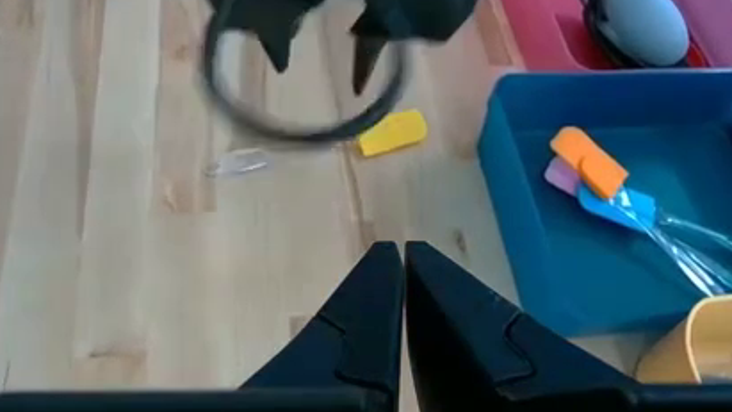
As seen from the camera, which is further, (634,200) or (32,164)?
(634,200)

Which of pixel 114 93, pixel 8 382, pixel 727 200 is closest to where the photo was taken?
pixel 8 382

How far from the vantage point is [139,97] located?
0.440m

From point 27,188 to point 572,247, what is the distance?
1.280 ft

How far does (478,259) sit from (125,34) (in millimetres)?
334

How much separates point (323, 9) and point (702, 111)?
1.127 feet

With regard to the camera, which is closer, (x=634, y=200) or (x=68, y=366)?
(x=68, y=366)

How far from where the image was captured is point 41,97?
1.398 feet

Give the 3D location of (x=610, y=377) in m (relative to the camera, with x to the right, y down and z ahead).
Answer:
(0.026, 0.018, 0.063)

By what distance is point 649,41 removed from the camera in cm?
49.7

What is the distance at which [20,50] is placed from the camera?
0.443 metres

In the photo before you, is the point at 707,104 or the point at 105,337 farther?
the point at 707,104

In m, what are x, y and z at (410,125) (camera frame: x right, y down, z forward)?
(0.035, -0.064, 0.460)

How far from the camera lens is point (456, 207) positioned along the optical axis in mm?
437

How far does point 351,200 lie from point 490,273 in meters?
0.112

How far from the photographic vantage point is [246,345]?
36.6 cm

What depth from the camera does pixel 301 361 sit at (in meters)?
0.064

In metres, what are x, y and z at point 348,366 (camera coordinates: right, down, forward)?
(-0.002, 0.017, 0.064)

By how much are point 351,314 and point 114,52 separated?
1.482ft

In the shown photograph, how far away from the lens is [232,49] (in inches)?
18.76

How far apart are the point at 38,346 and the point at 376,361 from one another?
0.349 metres

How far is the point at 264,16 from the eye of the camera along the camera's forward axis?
11.33 inches

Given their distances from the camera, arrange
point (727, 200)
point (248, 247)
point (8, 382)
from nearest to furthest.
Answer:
point (8, 382), point (248, 247), point (727, 200)
